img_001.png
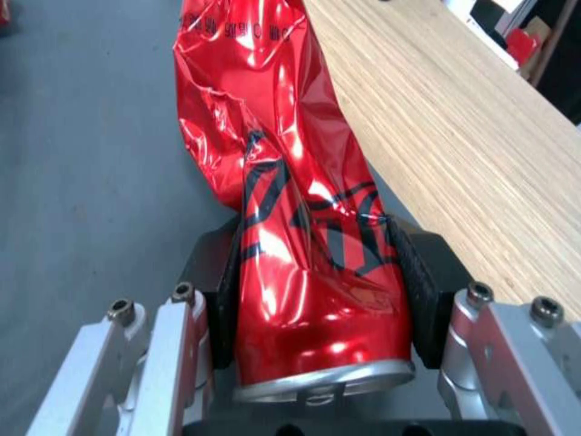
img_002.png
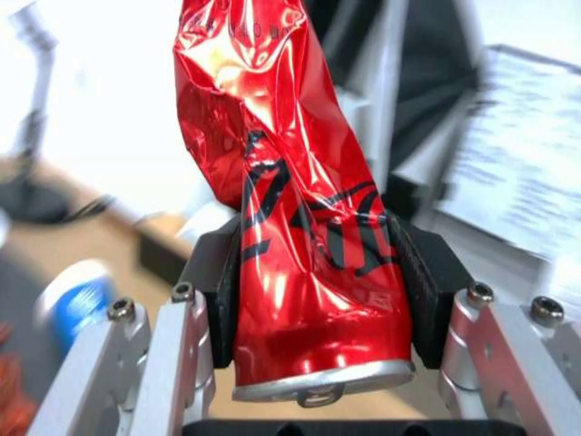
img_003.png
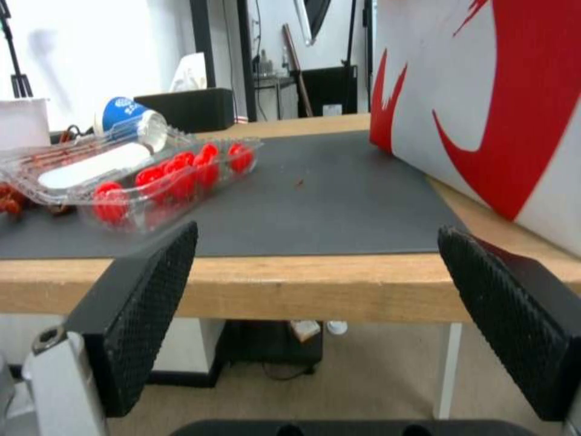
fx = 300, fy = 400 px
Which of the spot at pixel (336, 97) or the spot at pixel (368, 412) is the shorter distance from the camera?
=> the spot at pixel (368, 412)
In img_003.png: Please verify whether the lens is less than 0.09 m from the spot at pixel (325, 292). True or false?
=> false
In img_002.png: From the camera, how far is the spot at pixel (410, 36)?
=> approximately 0.917 m
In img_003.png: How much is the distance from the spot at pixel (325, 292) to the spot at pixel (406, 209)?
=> approximately 0.106 m
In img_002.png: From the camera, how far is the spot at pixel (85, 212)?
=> approximately 0.636 m
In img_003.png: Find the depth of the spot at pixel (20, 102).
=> approximately 0.459 m
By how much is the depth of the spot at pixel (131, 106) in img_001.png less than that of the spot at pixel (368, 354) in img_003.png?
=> 1.026 m
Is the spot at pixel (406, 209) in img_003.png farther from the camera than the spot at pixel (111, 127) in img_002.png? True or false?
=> false
